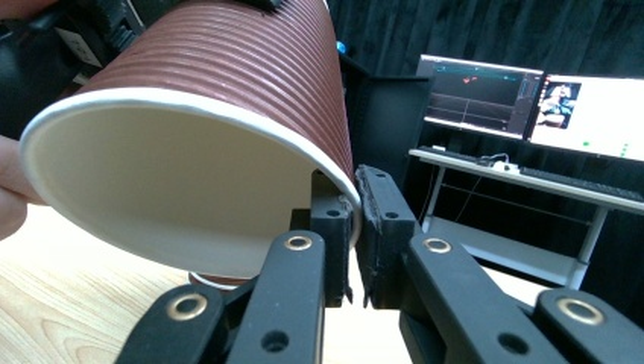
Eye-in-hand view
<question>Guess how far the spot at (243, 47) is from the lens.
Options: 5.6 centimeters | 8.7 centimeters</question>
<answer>8.7 centimeters</answer>
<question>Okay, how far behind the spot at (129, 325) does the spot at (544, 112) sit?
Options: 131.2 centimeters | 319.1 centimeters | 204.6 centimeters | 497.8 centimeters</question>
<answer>131.2 centimeters</answer>
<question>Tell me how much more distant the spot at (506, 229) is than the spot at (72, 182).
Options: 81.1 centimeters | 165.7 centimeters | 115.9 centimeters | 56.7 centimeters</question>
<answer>165.7 centimeters</answer>
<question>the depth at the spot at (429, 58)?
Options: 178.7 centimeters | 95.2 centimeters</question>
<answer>178.7 centimeters</answer>
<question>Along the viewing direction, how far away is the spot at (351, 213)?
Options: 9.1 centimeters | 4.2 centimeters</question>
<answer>9.1 centimeters</answer>
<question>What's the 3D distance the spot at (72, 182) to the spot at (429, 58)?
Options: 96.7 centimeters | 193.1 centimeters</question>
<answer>193.1 centimeters</answer>
